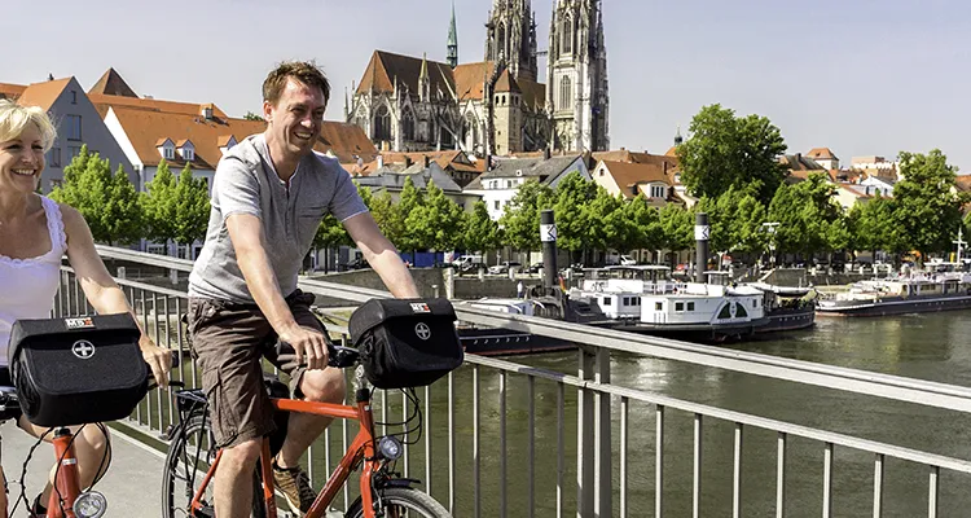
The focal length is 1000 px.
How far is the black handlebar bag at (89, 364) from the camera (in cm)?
242.4
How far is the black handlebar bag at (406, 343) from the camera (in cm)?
274.6
